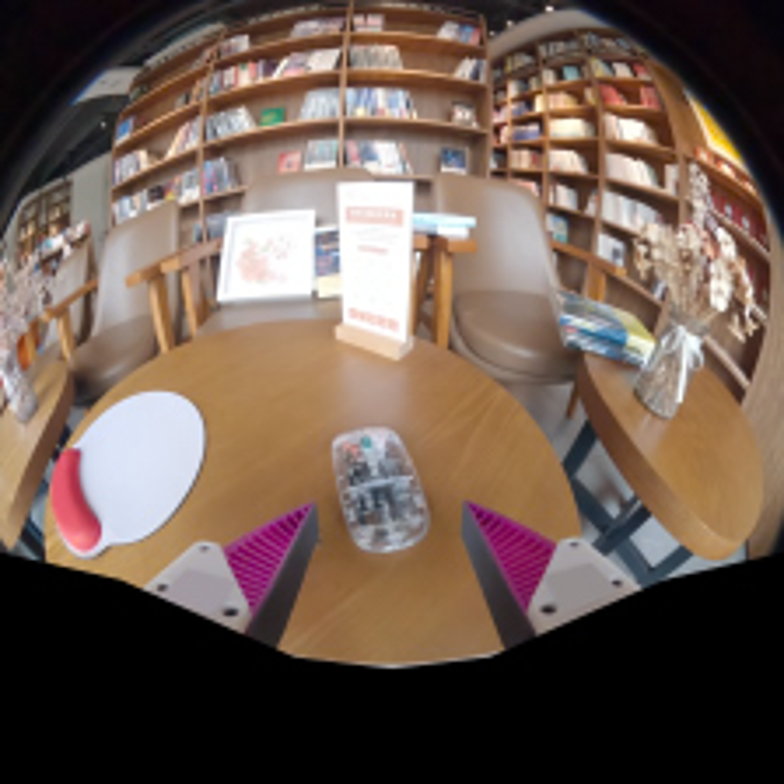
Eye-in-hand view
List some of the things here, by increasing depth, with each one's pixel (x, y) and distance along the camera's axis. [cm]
- transparent computer mouse: [383, 505]; 20.9 cm
- menu sign stand: [376, 218]; 31.6 cm
- book: [596, 320]; 45.0 cm
- white framed picture: [264, 257]; 80.8 cm
- brown leather chair: [299, 190]; 81.4 cm
- book: [327, 239]; 83.5 cm
- brown leather chair: [505, 302]; 87.5 cm
- book: [320, 155]; 132.7 cm
- book: [288, 162]; 146.9 cm
- book: [453, 159]; 149.4 cm

